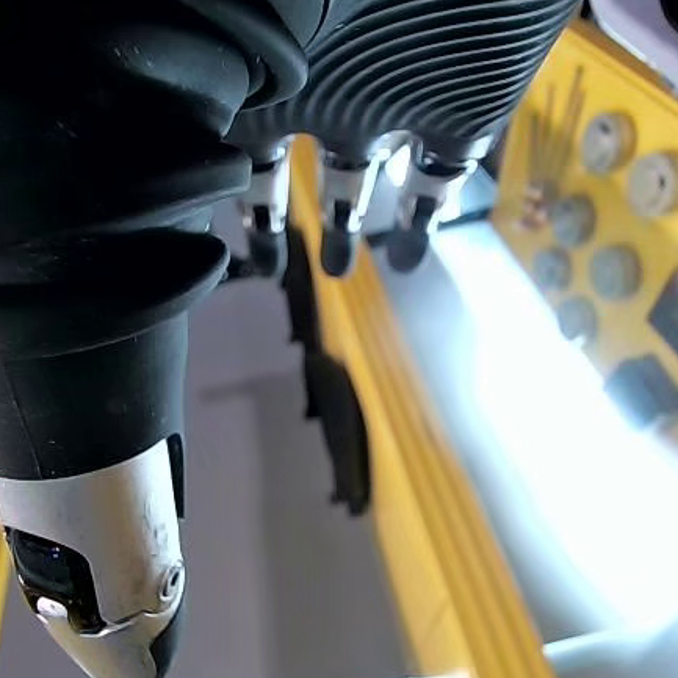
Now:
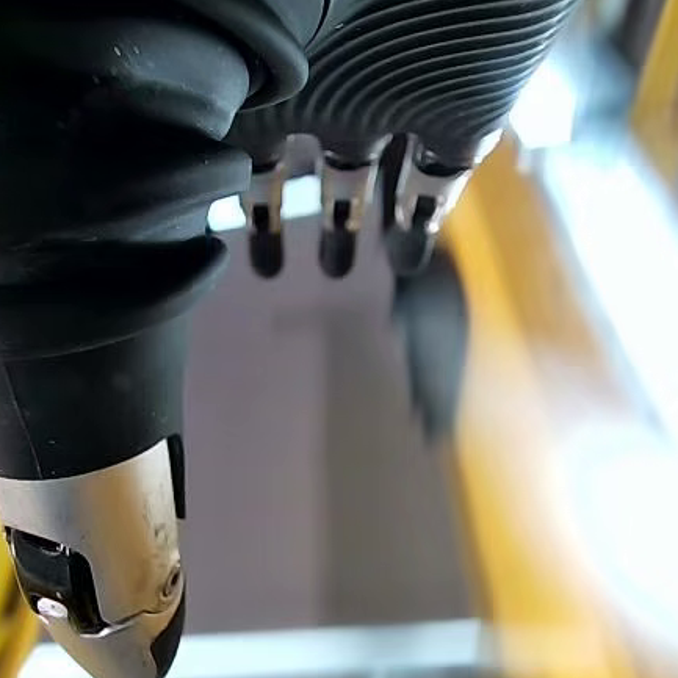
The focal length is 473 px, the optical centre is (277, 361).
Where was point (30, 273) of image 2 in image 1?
on the gripper
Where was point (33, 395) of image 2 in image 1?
on the gripper
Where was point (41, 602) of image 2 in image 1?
on the gripper
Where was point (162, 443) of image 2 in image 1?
on the gripper
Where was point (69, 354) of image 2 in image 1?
on the gripper
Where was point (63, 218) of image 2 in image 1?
on the gripper
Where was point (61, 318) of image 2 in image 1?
on the gripper
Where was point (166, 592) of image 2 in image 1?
on the gripper
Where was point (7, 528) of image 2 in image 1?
on the gripper
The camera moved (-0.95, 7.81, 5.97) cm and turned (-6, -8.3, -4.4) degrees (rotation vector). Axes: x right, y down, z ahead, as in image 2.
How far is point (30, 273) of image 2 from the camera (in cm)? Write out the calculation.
In image 1: it moves with the camera, so can't triangulate
Estimated depth ~ 5.3 cm
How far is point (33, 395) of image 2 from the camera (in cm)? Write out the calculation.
In image 1: it moves with the camera, so can't triangulate
Estimated depth ~ 5.9 cm
